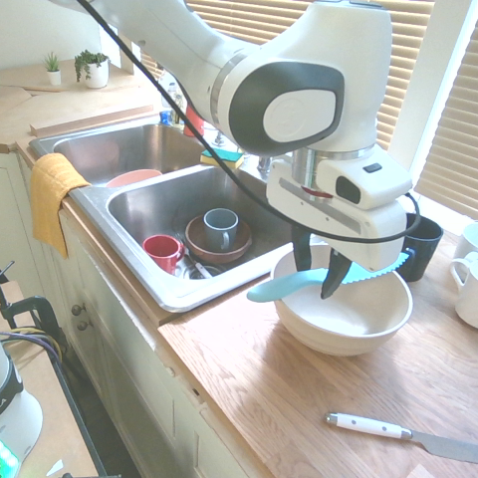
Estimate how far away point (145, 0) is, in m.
0.367
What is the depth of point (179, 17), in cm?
39.0
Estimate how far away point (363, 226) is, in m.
0.405
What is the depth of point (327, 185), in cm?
41.3
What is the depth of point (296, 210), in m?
0.510
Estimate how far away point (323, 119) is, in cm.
35.3
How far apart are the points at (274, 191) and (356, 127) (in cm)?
16.9
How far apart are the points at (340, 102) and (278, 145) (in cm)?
6.6
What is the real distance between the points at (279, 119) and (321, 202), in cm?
15.6
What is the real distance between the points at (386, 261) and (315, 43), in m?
0.229
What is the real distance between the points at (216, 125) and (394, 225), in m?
0.206
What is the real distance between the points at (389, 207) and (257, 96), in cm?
18.1
